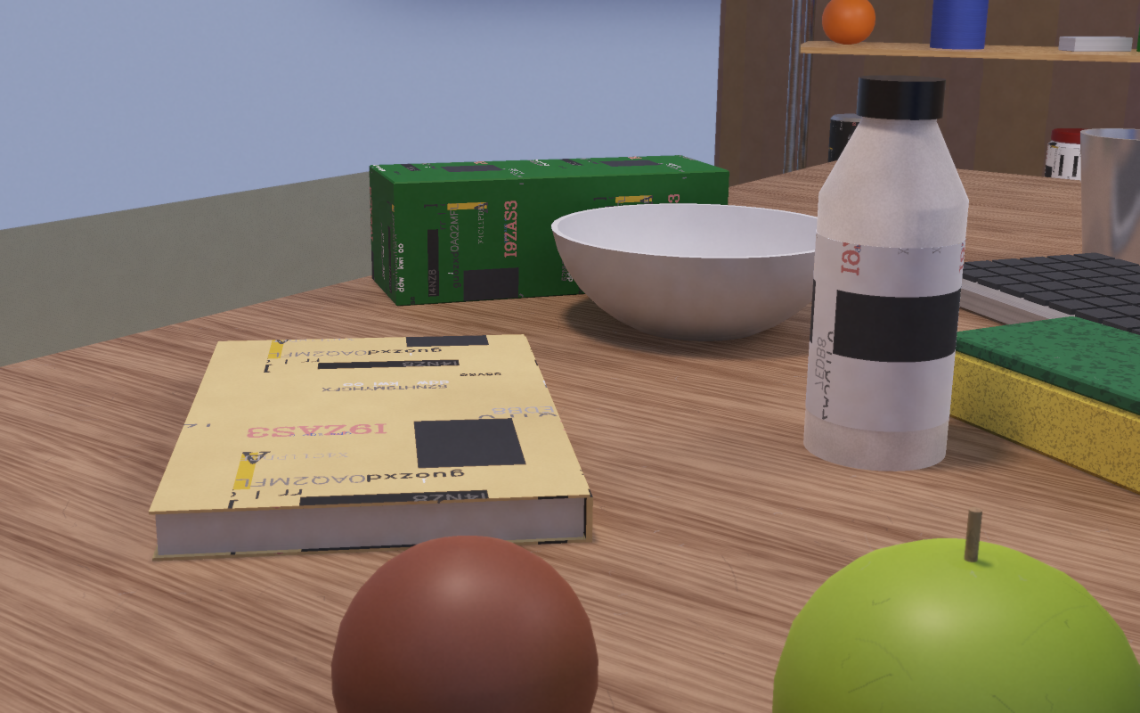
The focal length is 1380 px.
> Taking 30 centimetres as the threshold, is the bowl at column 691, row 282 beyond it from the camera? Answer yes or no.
yes
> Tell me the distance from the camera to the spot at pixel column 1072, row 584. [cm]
~26.3 centimetres
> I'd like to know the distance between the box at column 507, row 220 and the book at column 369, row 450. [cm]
~29.3 centimetres
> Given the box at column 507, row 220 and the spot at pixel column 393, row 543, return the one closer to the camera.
the spot at pixel column 393, row 543
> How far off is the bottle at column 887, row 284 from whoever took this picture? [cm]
~47.9 centimetres
